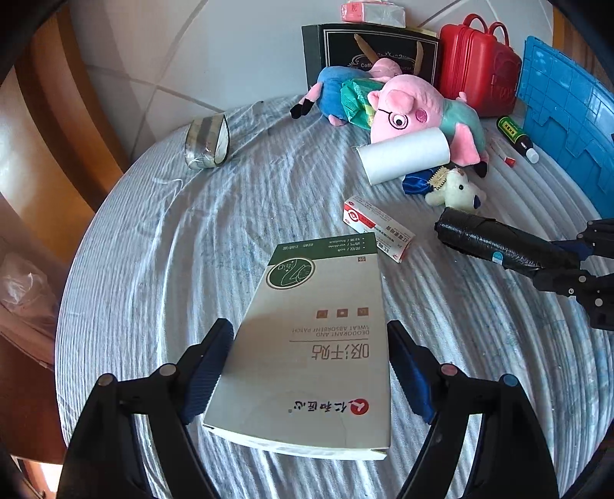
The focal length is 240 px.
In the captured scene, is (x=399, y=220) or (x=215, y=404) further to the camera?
(x=399, y=220)

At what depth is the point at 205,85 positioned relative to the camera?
39.3 centimetres

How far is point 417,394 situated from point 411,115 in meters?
0.278

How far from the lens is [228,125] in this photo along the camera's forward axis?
39.5cm

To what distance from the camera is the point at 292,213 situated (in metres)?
0.247

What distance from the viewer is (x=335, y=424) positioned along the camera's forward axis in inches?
2.58

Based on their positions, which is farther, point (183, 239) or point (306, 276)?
point (183, 239)

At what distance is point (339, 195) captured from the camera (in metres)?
0.253

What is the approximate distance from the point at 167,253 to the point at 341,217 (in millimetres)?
196

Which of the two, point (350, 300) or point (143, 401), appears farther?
point (350, 300)

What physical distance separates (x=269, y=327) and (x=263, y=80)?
54.9 centimetres

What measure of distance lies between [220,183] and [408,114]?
0.831 feet

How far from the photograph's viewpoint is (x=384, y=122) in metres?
0.236

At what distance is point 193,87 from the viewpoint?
38.7 centimetres

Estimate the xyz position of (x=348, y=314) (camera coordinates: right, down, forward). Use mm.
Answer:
(20, 26, 108)

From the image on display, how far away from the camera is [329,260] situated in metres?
0.151

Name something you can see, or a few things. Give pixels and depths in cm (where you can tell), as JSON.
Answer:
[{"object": "blue container", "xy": [568, 119]}, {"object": "flat green-and-white box", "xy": [319, 342], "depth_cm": 9.8}, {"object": "green bottle", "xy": [516, 136]}, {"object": "red case", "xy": [476, 65]}]

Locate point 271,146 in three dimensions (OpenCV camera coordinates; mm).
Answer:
(-53, -171, 326)
